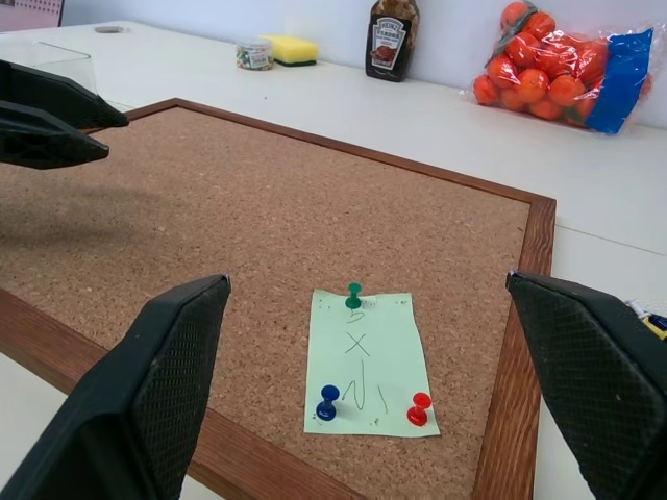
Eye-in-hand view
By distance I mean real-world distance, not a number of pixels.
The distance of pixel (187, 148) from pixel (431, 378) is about 0.28 meters.
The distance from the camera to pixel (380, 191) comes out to 0.32 meters.
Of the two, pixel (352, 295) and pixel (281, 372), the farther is pixel (352, 295).
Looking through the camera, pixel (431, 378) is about 0.18 meters away.
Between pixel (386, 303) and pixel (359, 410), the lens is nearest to pixel (359, 410).
